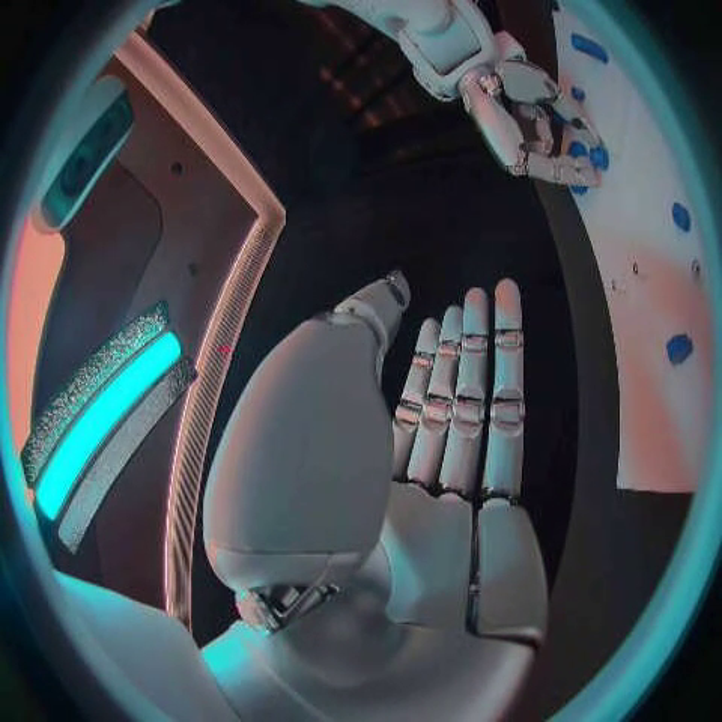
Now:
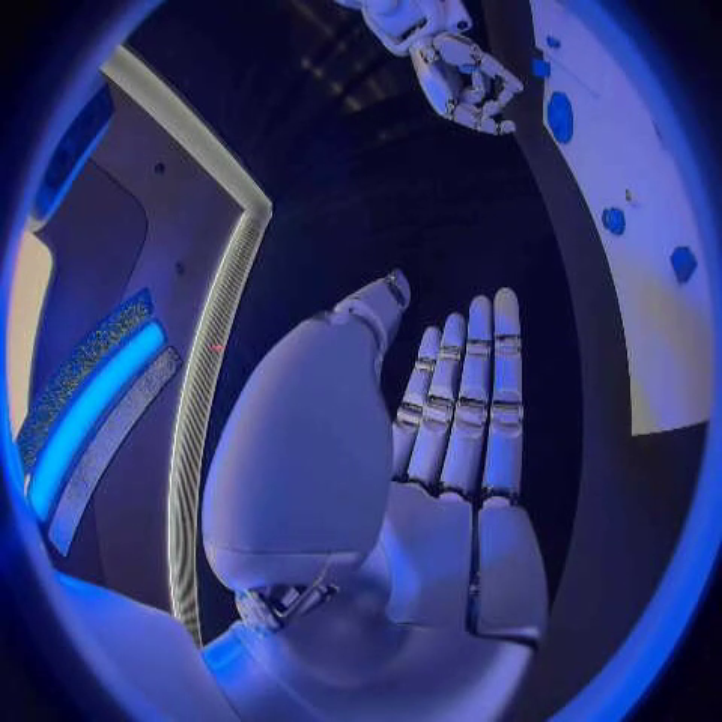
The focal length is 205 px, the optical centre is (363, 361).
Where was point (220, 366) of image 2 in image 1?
[227, 369]
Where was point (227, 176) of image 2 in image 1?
[242, 181]
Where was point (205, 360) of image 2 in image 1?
[212, 362]
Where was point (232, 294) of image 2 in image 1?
[242, 298]
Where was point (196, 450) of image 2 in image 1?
[199, 449]
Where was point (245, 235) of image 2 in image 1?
[258, 240]
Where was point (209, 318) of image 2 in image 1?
[219, 320]
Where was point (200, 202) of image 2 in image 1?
[215, 204]
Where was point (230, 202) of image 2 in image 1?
[245, 206]
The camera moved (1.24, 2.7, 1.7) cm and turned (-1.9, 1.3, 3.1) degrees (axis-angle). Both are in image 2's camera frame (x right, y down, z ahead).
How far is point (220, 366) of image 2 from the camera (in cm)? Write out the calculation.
Same point in image 1: (227, 369)
Lens distortion: too large to triangulate
Depth ≈ 128.0 cm
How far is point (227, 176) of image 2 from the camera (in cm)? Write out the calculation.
Same point in image 1: (242, 181)
Lens distortion: too large to triangulate
Depth ≈ 114.4 cm
